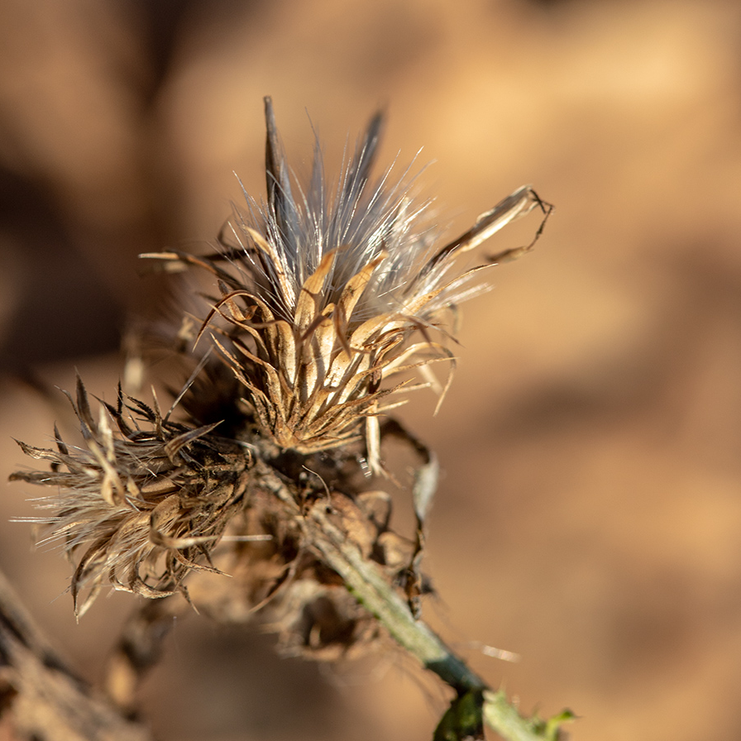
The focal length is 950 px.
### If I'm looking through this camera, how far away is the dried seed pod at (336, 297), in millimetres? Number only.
59

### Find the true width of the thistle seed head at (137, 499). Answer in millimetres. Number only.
13

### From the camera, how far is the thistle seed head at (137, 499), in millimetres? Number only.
58

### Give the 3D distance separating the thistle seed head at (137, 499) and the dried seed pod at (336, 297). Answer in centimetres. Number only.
1.7

